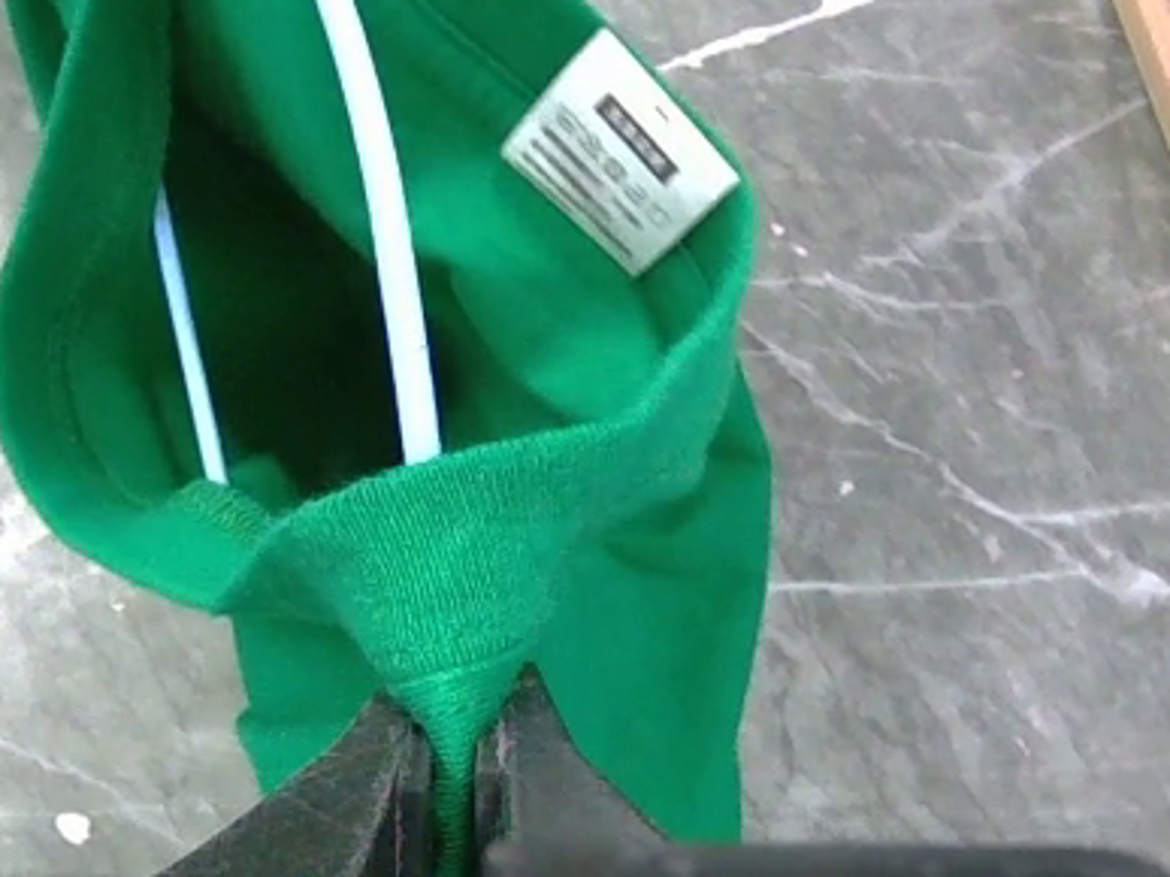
Verify: width of the small white label at pixel (609, 146) > 1.4 cm? Yes.
